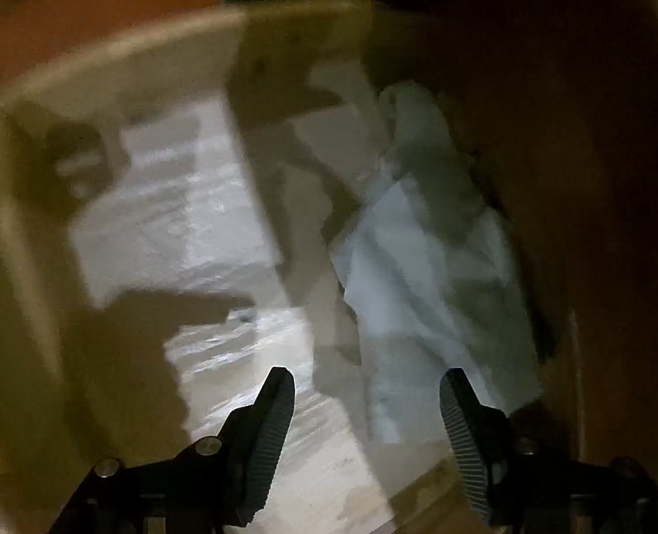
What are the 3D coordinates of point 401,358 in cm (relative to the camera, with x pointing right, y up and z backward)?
(3.7, -4.7, -17.9)

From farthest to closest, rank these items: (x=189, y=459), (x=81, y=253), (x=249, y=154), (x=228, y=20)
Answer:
(x=249, y=154)
(x=81, y=253)
(x=228, y=20)
(x=189, y=459)

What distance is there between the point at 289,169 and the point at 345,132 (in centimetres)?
4.3

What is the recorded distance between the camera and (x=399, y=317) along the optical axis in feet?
0.593

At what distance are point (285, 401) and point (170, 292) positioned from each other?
0.097 meters

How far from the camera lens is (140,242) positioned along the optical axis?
16.8 cm

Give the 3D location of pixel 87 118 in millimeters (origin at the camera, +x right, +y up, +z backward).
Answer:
(-101, 61, -115)

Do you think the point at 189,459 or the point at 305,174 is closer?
the point at 189,459

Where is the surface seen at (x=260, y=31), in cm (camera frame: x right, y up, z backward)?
(-3.1, 9.6, -12.3)

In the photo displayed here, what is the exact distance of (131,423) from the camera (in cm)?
16.1

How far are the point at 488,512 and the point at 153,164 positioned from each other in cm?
19.8

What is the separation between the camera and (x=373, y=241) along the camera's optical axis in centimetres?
18.9

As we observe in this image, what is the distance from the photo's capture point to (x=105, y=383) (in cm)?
15.7

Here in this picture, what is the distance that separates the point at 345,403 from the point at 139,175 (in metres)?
0.176

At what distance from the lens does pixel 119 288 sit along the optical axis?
0.163 m

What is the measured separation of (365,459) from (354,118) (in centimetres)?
22.0

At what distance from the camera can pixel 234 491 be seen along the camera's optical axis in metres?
0.067

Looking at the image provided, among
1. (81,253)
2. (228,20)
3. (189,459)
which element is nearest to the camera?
(189,459)

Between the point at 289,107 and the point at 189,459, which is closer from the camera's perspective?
the point at 189,459

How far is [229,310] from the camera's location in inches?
7.31

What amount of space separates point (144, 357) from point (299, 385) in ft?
0.290

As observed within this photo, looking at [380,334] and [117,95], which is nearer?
[117,95]

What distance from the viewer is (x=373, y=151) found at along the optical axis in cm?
21.5
